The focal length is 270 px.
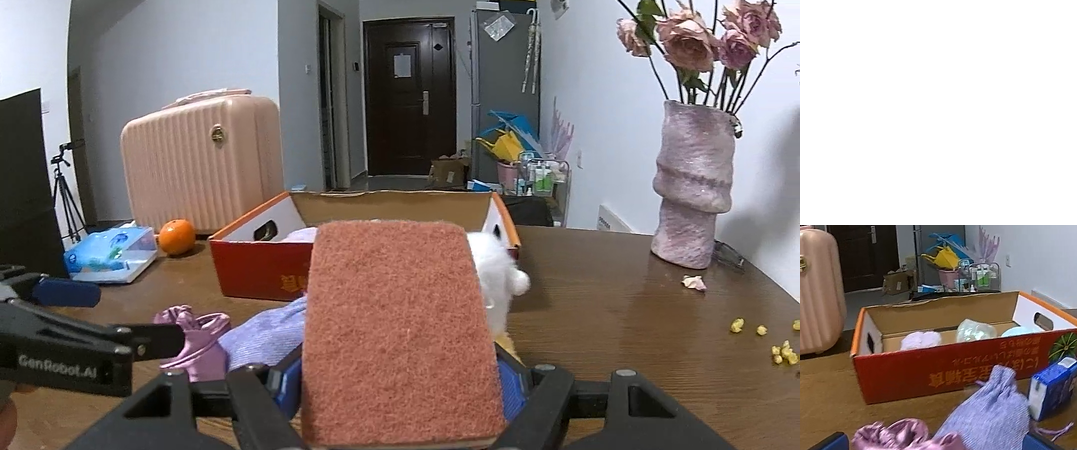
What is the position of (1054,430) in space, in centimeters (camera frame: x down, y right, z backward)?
(9.9, 12.6, -26.5)

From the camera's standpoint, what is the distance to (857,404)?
1.107 ft

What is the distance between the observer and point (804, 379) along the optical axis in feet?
1.328

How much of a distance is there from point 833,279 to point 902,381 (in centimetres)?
26.1

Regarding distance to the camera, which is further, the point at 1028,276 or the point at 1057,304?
the point at 1028,276

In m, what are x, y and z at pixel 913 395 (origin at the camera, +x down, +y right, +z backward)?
(0.073, -0.032, -0.340)

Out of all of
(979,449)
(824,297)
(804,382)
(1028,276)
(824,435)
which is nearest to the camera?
(979,449)

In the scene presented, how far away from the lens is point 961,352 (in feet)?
1.075

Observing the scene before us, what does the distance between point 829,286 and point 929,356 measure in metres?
0.255

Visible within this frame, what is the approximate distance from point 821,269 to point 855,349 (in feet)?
0.641

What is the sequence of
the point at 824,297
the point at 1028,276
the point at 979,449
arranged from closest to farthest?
the point at 979,449, the point at 824,297, the point at 1028,276

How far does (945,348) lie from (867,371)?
0.313ft

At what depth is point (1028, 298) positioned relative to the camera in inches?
20.55

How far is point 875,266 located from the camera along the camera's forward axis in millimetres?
4605

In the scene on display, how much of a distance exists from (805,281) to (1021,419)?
1.303 feet

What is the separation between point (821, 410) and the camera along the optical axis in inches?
12.88

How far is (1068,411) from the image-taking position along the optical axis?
29.3cm

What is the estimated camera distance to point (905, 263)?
4677 mm

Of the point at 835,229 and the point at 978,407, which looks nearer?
the point at 978,407

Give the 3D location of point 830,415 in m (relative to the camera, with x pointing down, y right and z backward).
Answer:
(0.096, -0.136, -0.315)

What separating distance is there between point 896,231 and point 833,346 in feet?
14.341

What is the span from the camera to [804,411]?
1.067 feet

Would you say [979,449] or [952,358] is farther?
[952,358]
